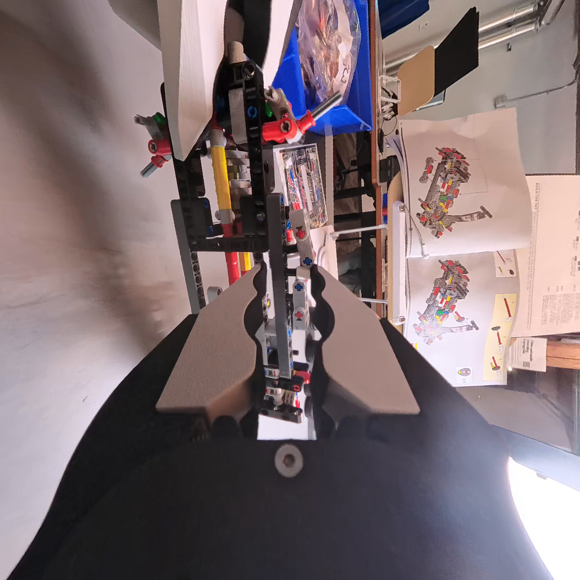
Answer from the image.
### What is the direct line distance between the point at (x=53, y=131) and the point at (x=372, y=270)? (in meters) Return JSON.
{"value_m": 1.92}

### Which one is closer to the lens, the point at (x=505, y=415) or the point at (x=53, y=131), in this image? Return JSON.
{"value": "point at (x=53, y=131)"}

### How far off is the point at (x=499, y=84) from whoever took this picture? (in meters) Return JSON.
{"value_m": 3.57}

### Report the depth value at the point at (x=543, y=385). (in meters) Return JSON.
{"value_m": 3.68}

### Tell me if the point at (x=414, y=242) is farther away than the point at (x=551, y=35). Return JSON.
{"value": false}

### distance from camera to the point at (x=372, y=270)? (in meters) Return JSON.
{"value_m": 1.89}

### What is the direct line distance between the point at (x=505, y=415) and the point at (x=543, y=385)? (in meters) Return JSON.
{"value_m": 0.72}

